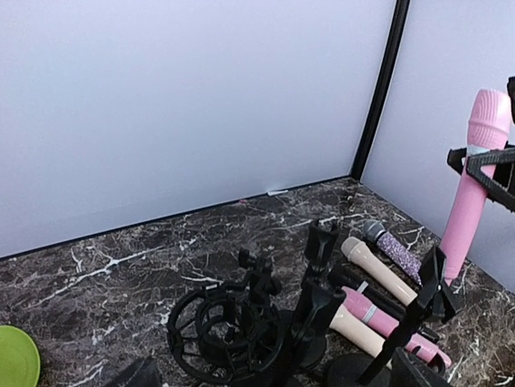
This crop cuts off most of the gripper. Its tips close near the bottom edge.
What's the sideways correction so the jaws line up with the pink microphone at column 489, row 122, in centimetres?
20.7 cm to the right.
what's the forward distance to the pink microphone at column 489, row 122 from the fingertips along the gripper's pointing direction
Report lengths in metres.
Around 0.188 m.
